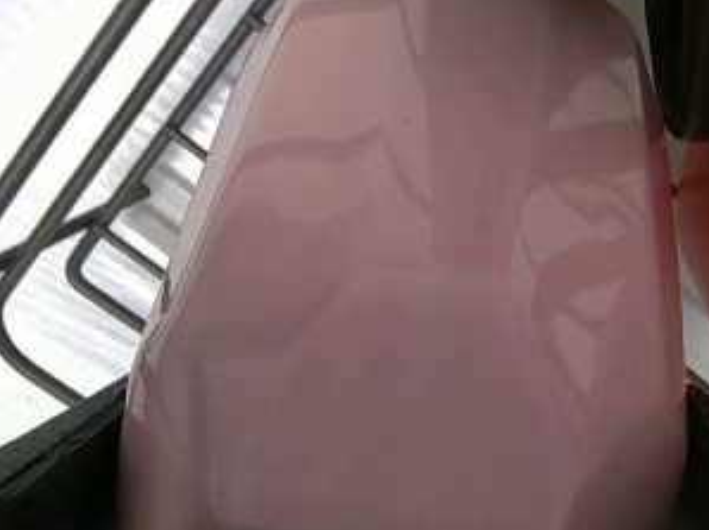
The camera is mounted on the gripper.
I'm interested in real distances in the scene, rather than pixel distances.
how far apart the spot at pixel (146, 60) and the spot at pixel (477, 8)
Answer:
4.4 inches.
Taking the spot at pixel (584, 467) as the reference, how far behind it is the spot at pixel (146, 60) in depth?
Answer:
4.8 inches.
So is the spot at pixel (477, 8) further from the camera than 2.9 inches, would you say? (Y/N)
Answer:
Y.
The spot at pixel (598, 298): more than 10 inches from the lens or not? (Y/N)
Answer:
N.
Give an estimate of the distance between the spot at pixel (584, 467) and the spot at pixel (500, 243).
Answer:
1.2 inches.
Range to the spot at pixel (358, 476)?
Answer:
4.0 inches.
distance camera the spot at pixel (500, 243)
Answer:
4.5 inches.
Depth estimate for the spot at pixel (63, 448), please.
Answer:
4.5 inches.
